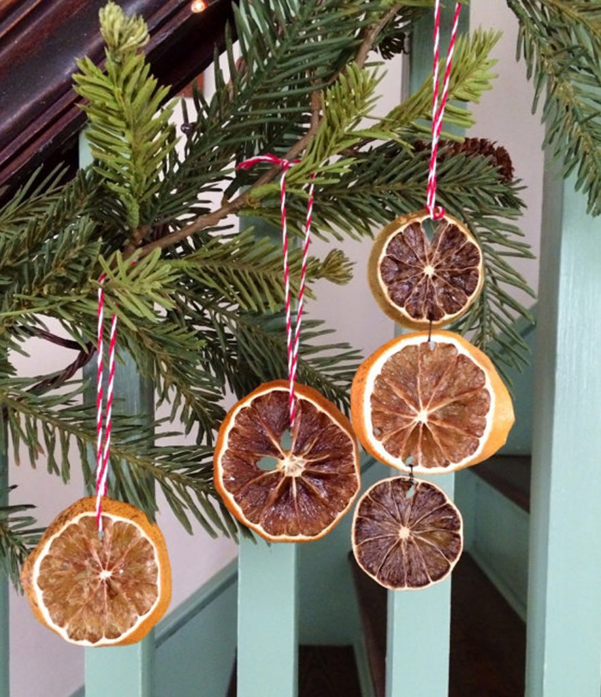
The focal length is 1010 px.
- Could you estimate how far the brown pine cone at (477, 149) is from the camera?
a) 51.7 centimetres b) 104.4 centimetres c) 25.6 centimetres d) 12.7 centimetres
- a
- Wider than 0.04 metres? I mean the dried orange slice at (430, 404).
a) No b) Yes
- b
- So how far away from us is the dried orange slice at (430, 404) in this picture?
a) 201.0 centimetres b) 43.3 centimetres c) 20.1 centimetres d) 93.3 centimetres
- b
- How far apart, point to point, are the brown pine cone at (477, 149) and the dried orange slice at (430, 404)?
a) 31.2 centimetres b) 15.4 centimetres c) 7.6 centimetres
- b
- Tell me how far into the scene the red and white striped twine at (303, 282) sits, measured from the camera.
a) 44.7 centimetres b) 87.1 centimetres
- a
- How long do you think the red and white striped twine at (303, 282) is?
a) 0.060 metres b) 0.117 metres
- b
